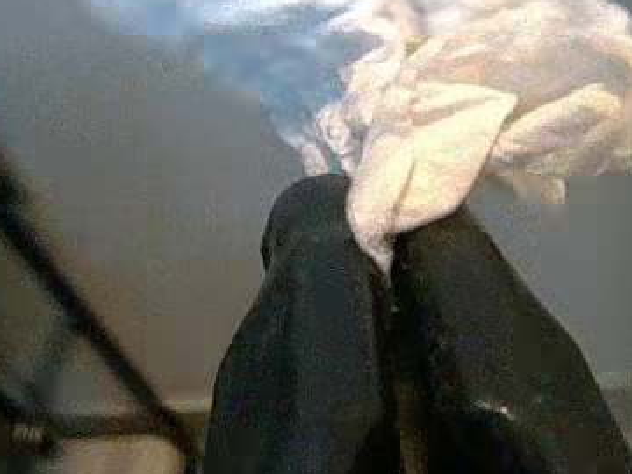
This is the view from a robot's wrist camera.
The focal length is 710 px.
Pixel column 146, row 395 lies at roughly 87.2 centimeters from the camera.
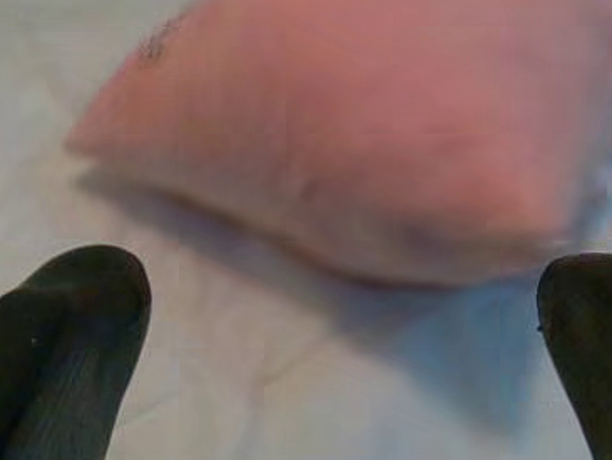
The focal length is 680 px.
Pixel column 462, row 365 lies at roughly 31.4 centimeters from the camera.
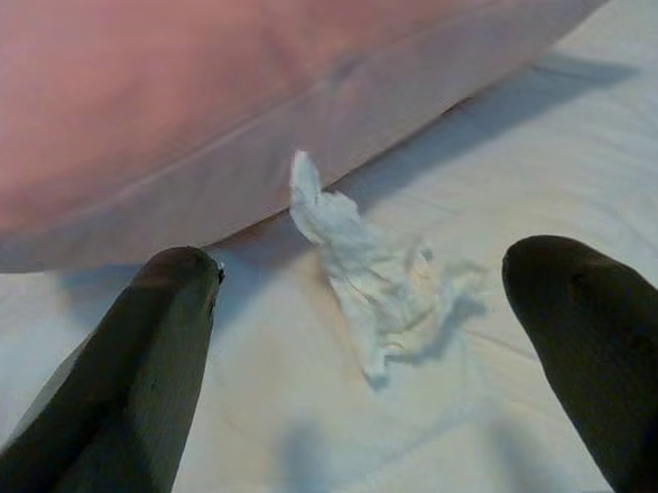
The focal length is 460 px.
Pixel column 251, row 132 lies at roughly 17.2 centimeters from the camera.
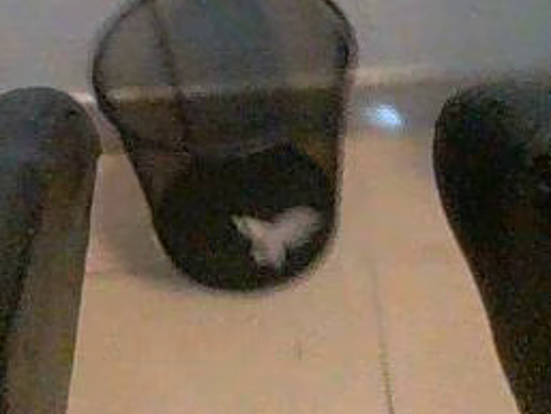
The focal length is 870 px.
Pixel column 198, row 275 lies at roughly 93.6 centimeters from the camera.
